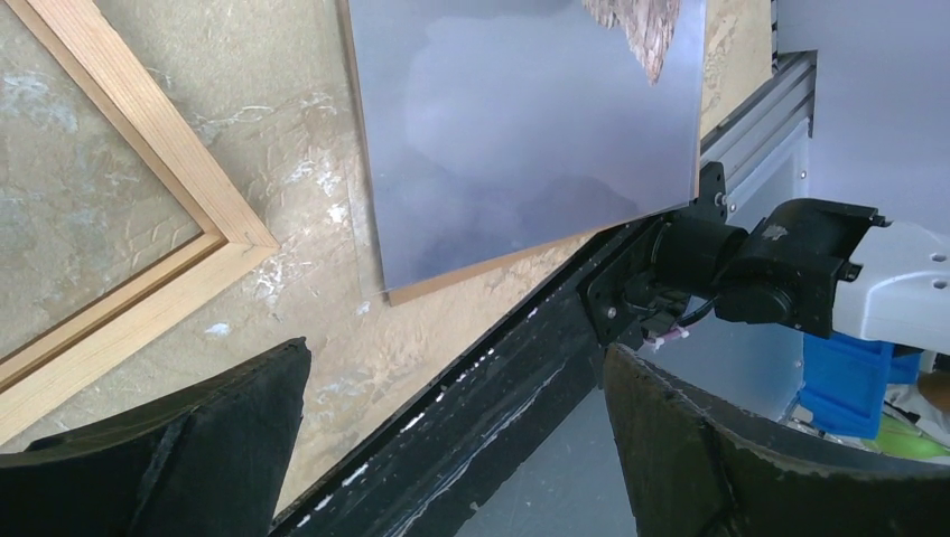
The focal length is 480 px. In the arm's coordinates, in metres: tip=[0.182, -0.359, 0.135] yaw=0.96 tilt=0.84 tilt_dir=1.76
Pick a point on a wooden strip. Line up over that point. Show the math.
Wooden strip: pixel (54, 383)
Going straight down, the gripper lands at: (317, 269)
Offset right in the picture ≈ -0.104 m
Offset up in the picture ≈ -0.021 m
Picture right, in the arm's axes = (cos(yaw), sin(yaw)) = (cos(0.96), sin(0.96)) = (0.574, 0.819)
Picture up, in the arm's axes = (-sin(yaw), cos(yaw)) = (-0.819, 0.574)
Move = offset right * picture right + offset up * picture up = -0.104 * (0.574, 0.819) + (-0.021) * (-0.819, 0.574) = (-0.042, -0.097) m
Target = tip + move = (0.182, -0.359) + (-0.042, -0.097) = (0.140, -0.456) m
Length of the move = sqrt((-0.042)^2 + (-0.097)^2) = 0.106 m
Lined up before moving (within 0.02 m)? 0.106 >= 0.02, so no
